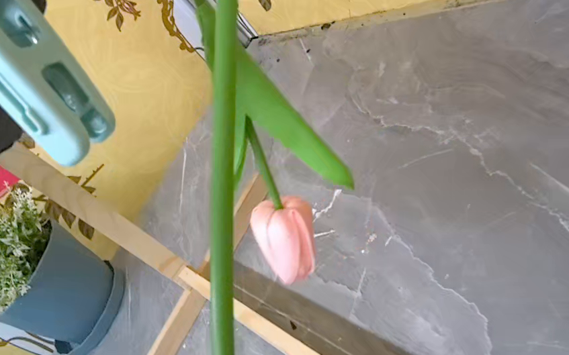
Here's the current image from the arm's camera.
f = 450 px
distance from camera to pixel 197,113? In centimetres, please.
=> 82.3
checking depth order, pixel 500,289 or pixel 535,46 nearer the camera?
=> pixel 500,289
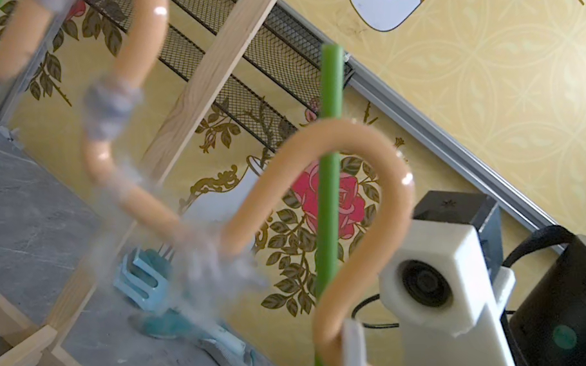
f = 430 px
distance from camera to pixel 328,346? In centimetres, please.
=> 8.2
checking depth order, pixel 188,102 or pixel 534,215 nearer the camera?
=> pixel 188,102
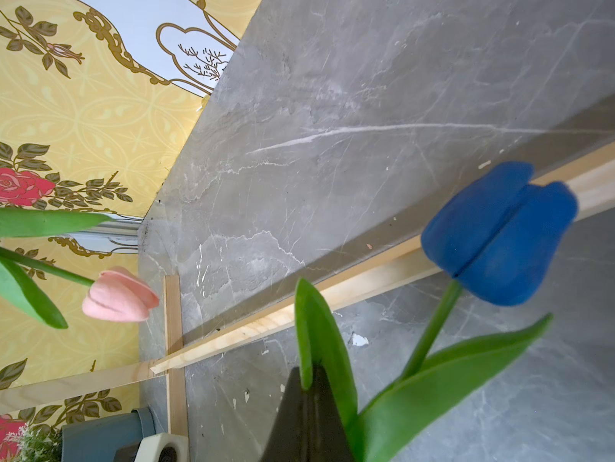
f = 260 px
distance from camera to pixel 152,420? In centimetres, please.
=> 47.4
checking depth order, pixel 594,59 or pixel 339,248 nearer the camera?
=> pixel 594,59
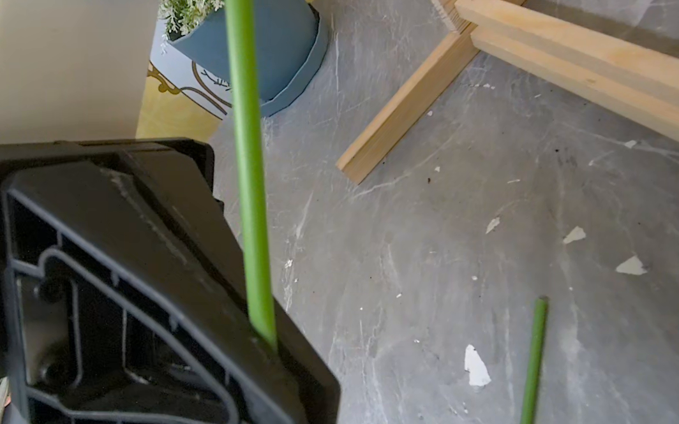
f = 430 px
distance from camera to pixel 626,356? In centimetres, please.
=> 22.1
checking depth order, pixel 113,212 or pixel 525,118 nearer the camera?
=> pixel 113,212
